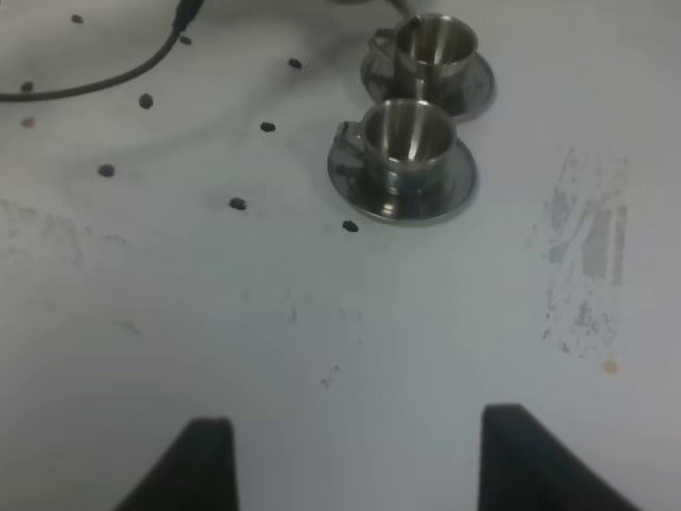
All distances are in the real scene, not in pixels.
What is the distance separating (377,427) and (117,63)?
34.1 cm

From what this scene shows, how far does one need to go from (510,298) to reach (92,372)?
23.5 centimetres

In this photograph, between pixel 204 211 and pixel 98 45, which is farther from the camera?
pixel 98 45

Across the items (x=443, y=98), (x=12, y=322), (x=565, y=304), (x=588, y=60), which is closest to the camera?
(x=12, y=322)

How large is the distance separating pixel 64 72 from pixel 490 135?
0.306 metres

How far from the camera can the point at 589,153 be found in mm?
548

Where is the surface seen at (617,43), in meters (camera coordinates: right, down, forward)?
(0.217, -0.166, 0.632)

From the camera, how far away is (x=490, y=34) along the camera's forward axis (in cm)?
63.1

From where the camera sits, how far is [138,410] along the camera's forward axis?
0.404 metres

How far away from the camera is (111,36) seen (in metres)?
0.602

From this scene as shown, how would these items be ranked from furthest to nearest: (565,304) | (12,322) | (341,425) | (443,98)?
(443,98), (565,304), (12,322), (341,425)

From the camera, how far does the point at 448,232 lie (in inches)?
19.41

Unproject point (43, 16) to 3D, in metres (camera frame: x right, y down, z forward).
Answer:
(-0.229, -0.184, 0.614)

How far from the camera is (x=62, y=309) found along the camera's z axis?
1.444 ft

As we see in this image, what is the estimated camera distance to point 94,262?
0.463 metres

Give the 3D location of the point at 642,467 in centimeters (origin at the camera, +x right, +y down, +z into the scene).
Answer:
(4.0, 2.8, 10.7)

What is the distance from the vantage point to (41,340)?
0.427 metres

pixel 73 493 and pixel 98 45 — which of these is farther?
pixel 98 45

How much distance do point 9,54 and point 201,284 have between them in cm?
26.2

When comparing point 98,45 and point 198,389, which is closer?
point 198,389

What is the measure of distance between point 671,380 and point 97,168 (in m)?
0.363

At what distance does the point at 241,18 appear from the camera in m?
0.627

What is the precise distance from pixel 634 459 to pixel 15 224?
1.440 ft
